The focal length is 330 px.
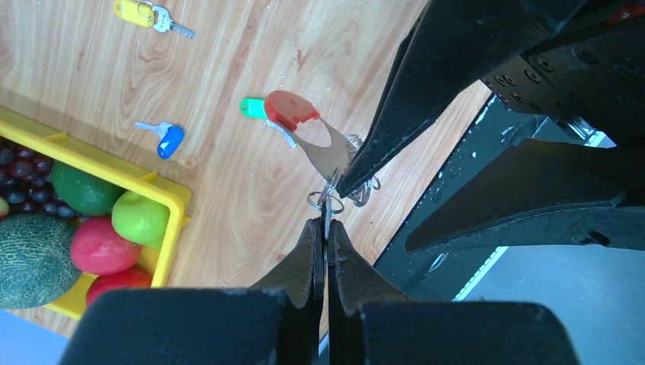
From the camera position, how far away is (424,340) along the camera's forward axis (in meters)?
0.031

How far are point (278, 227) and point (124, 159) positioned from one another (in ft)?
0.732

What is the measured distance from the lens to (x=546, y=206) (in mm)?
100

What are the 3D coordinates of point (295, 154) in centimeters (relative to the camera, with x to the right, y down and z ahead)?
(-4.1, -3.8, 40.6)

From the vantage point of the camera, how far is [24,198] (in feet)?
1.346

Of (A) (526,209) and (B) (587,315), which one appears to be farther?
(B) (587,315)

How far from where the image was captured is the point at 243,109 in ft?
1.274

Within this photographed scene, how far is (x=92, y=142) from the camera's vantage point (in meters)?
0.428

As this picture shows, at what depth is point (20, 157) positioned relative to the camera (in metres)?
0.381

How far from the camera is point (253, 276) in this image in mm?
478

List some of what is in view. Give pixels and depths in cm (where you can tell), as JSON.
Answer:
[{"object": "yellow key", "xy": [141, 14]}, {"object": "green key", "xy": [249, 108], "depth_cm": 38.4}, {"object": "keyring", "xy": [323, 152]}]

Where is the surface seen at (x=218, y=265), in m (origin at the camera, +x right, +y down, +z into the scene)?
(-0.160, 0.117, 0.477)

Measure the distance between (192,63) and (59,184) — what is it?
21.2cm

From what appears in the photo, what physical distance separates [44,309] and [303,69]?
1.929ft

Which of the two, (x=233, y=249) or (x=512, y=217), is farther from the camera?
(x=233, y=249)

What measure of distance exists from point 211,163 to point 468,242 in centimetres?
36.0

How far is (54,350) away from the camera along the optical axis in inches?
22.55

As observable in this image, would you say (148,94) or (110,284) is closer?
(148,94)
